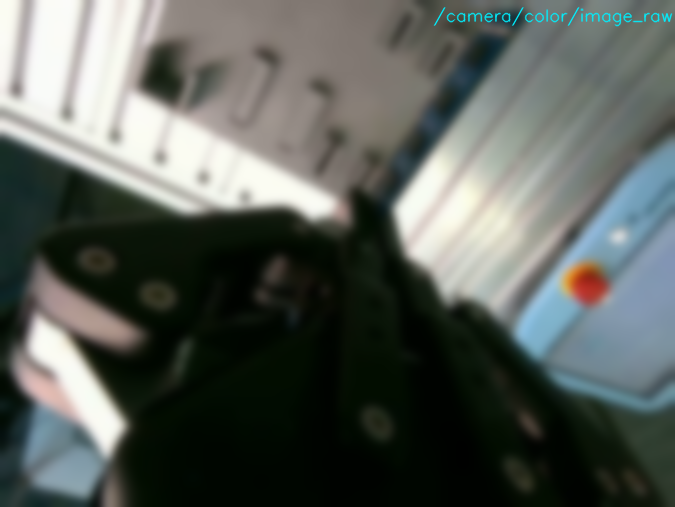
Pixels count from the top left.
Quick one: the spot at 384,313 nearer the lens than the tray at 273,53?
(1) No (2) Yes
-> (2) Yes
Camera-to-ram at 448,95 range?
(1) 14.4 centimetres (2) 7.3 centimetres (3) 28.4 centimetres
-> (1) 14.4 centimetres
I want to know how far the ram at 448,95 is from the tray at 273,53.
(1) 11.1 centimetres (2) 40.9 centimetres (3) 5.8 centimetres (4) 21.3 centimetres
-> (4) 21.3 centimetres
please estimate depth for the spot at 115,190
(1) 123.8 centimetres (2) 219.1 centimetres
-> (1) 123.8 centimetres
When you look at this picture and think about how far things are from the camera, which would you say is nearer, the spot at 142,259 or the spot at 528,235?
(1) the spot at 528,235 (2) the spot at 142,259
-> (2) the spot at 142,259
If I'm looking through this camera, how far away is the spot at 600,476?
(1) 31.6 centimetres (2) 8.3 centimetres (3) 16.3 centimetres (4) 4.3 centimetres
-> (2) 8.3 centimetres
